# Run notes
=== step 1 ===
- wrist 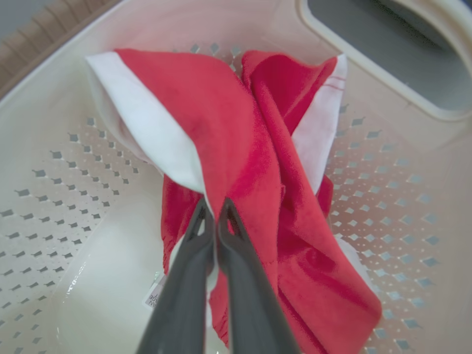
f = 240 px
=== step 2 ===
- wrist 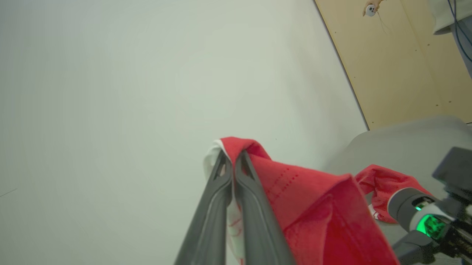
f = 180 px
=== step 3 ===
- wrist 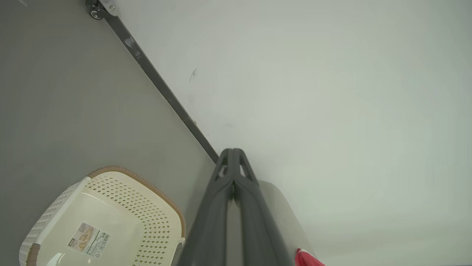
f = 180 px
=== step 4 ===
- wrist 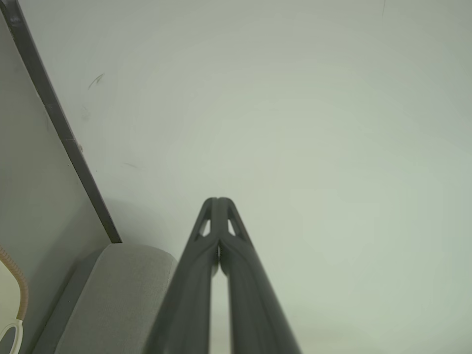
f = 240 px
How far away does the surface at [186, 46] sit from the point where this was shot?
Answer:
15.5 in
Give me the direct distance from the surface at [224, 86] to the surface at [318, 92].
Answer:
6.3 in
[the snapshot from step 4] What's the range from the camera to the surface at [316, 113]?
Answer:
17.0 in
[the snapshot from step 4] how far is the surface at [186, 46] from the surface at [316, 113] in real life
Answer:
9.7 in
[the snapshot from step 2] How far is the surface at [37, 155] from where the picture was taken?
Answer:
17.8 in
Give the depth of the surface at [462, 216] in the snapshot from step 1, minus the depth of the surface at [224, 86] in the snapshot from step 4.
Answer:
-11.2 in
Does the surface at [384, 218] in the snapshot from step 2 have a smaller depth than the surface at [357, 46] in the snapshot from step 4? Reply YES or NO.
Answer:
NO
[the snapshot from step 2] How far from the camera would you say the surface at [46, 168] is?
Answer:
18.0 in
